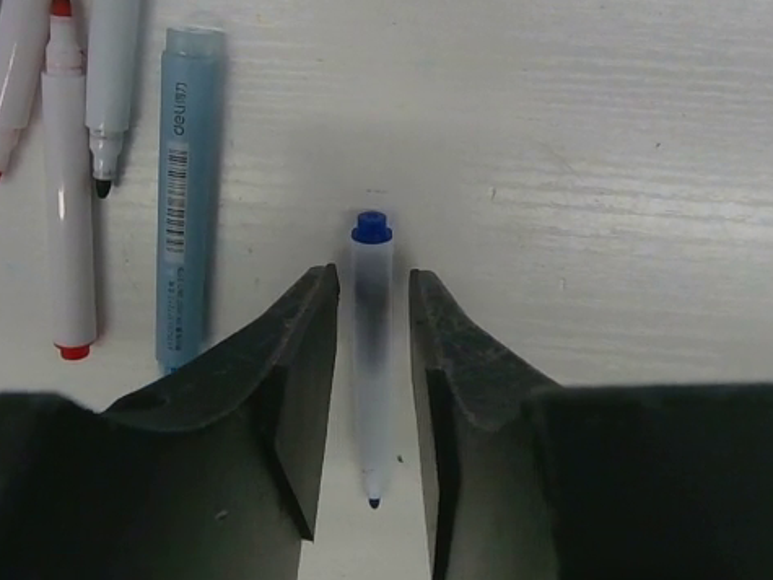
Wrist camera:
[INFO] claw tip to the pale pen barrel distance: 0.032 metres
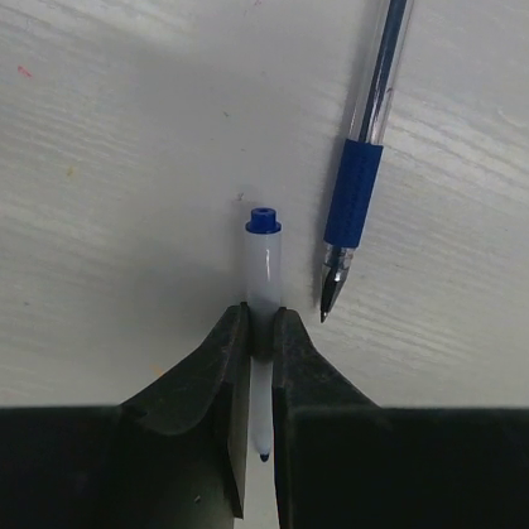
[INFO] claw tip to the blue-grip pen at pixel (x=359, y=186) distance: 0.048 metres
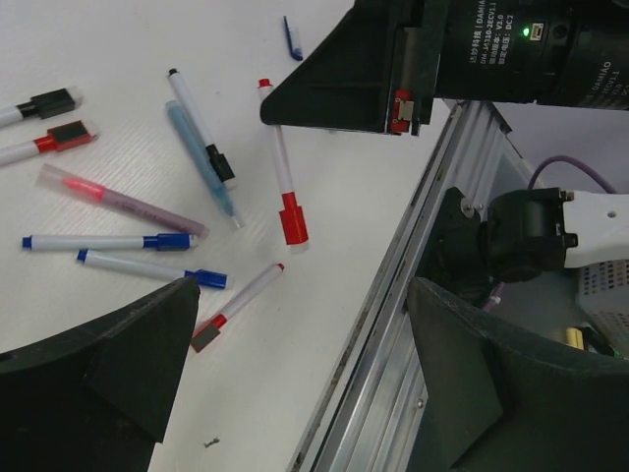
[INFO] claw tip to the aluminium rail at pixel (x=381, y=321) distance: 0.277 metres
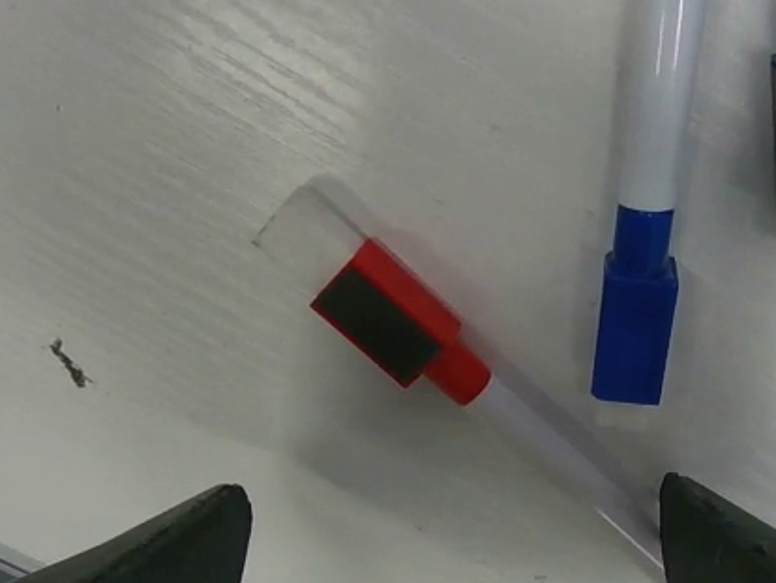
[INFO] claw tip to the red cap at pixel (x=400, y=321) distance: 0.039 metres
